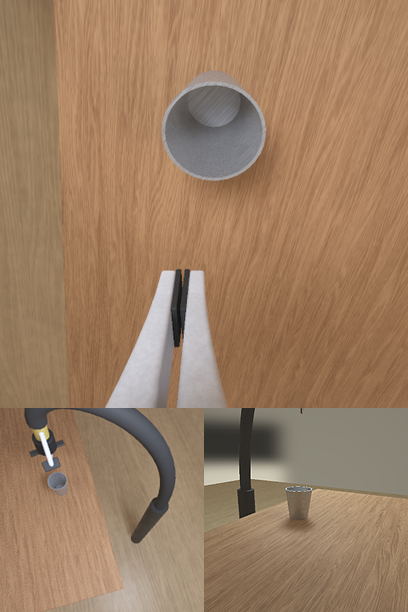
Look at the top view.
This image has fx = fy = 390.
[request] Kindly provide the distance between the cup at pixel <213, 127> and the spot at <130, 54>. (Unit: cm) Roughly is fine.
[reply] 12
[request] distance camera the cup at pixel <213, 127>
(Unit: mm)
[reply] 444
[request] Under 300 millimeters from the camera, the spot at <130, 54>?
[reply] No.
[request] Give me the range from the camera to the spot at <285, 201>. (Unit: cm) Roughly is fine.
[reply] 50
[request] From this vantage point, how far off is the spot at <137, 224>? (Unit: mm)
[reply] 522
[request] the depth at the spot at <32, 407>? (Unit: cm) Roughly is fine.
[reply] 201
